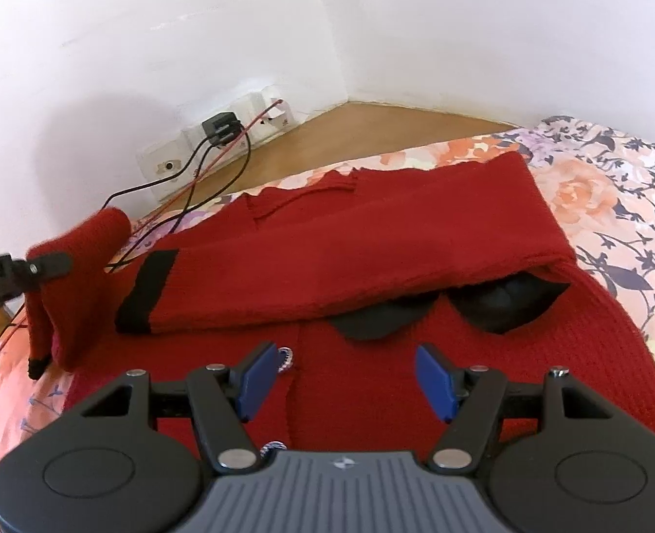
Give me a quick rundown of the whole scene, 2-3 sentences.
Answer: A red knit garment with black trim lies partly folded, with one sleeve laid across its front. Behind it are white walls with sockets and plugged-in cables. A black gripper with blue finger pads reaches in from the bottom, and another dark gripper part shows at the left edge.
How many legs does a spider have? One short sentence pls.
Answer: A spider has eight legs.
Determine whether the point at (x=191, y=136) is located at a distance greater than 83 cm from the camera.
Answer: nope
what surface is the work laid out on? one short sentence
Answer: It's laid out on a floral-patterned cloth.
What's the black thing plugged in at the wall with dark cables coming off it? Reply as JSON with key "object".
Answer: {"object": "power plug"}
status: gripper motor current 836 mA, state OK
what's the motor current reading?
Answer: 836 mA
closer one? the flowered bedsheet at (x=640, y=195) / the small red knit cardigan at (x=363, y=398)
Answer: the small red knit cardigan
